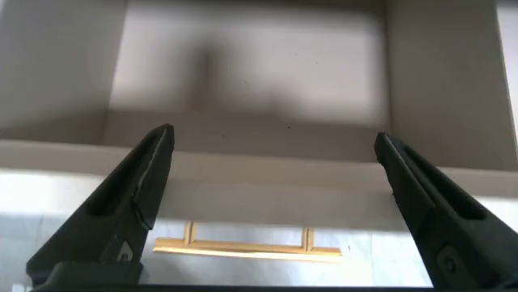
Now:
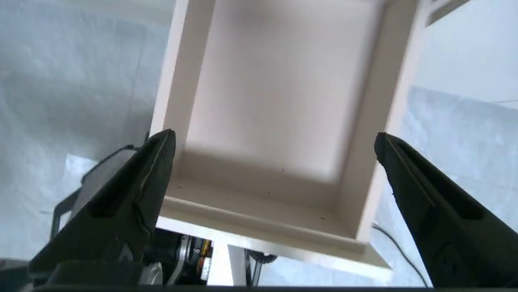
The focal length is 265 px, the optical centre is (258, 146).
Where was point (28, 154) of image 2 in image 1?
out of view
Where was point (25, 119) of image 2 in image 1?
out of view
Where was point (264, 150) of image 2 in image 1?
out of view
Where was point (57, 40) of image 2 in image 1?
out of view
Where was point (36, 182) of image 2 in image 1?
out of view
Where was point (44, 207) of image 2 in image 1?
out of view
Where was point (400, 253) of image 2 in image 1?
out of view
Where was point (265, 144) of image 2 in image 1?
out of view
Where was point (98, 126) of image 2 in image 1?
out of view
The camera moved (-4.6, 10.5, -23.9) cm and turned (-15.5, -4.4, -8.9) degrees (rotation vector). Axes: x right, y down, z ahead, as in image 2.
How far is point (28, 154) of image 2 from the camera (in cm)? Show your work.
Same point in image 1: out of view, so can't triangulate
Depth ≈ 94.3 cm
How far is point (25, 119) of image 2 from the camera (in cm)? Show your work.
Same point in image 1: out of view, so can't triangulate
Depth ≈ 92.8 cm
